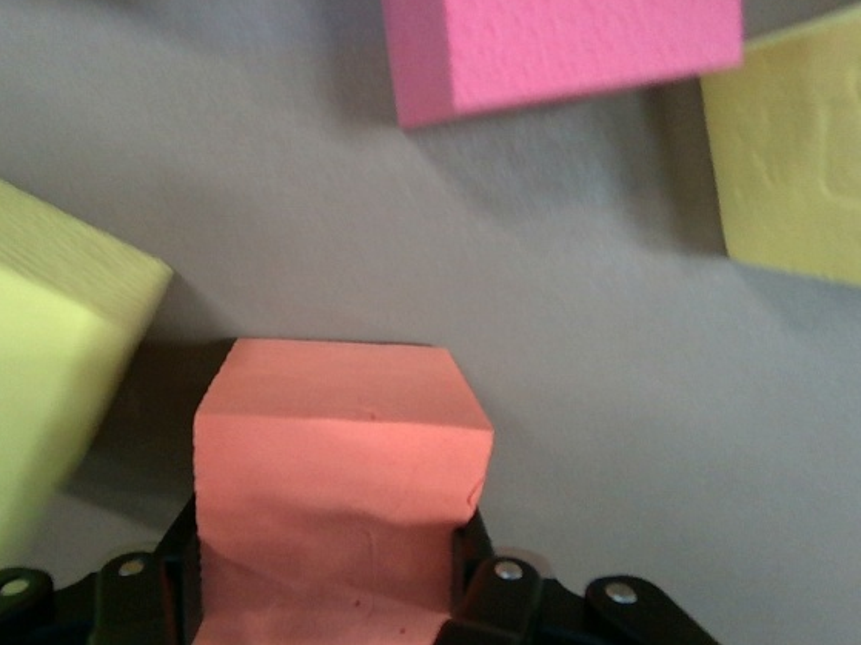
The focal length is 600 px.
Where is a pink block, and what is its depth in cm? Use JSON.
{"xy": [342, 454], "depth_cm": 12.1}
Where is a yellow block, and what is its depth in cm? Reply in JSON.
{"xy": [784, 114], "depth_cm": 15.1}
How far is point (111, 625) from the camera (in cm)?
9.3
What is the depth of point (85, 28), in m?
0.153
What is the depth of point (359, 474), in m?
0.123
